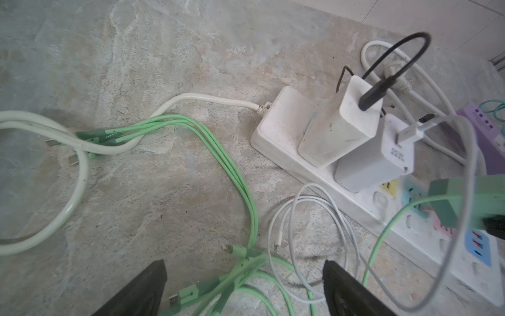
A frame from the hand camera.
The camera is 17cm above the floor.
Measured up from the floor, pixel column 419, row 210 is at 3cm.
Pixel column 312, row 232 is 0cm above the floor.
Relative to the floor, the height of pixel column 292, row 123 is 3cm.
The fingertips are 7cm off the floor.
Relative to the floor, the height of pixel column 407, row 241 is 3cm.
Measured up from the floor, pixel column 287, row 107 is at 3cm.
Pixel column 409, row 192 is 3cm above the floor.
